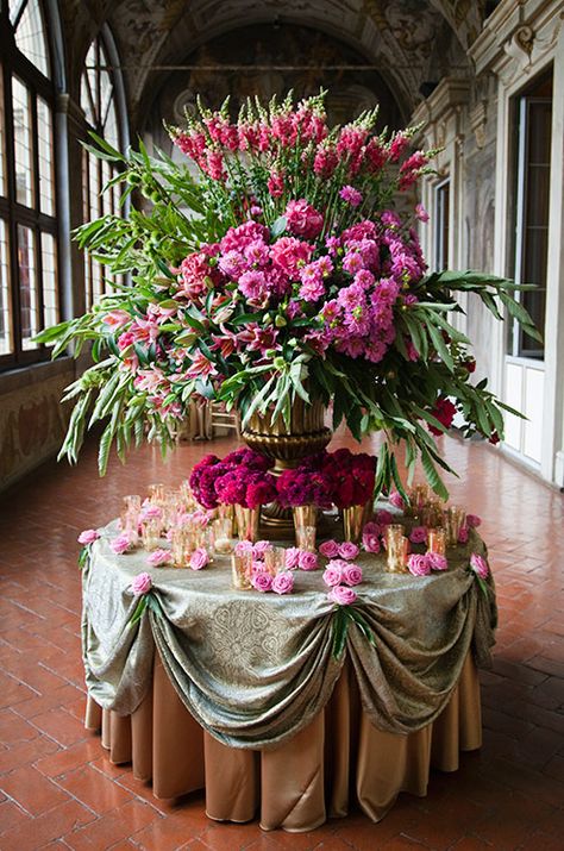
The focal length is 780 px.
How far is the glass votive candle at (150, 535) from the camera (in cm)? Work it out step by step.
Endpoints: (151, 519), (151, 552)
True span: about 11.9 cm
Apparent span = 552 - 519 = 33 px
Distance = focal length * true span / apparent span = 780 * 11.9 / 33 = 281.3 cm
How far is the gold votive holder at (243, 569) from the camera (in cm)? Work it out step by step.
Endpoints: (241, 555), (241, 590)
True span: about 10.9 cm
Apparent span = 590 - 555 = 35 px
Distance = focal length * true span / apparent span = 780 * 10.9 / 35 = 242.9 cm
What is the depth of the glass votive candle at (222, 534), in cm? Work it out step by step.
Endpoints: (221, 517), (223, 554)
True span: about 13.3 cm
Apparent span = sqrt((223 - 221)^2 + (554 - 517)^2) = 37 px
Distance = focal length * true span / apparent span = 780 * 13.3 / 37 = 280.4 cm
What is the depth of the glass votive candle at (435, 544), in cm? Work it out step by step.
Endpoints: (436, 529), (437, 554)
True span: about 8.3 cm
Apparent span = sqrt((437 - 436)^2 + (554 - 529)^2) = 25 px
Distance = focal length * true span / apparent span = 780 * 8.3 / 25 = 259.0 cm
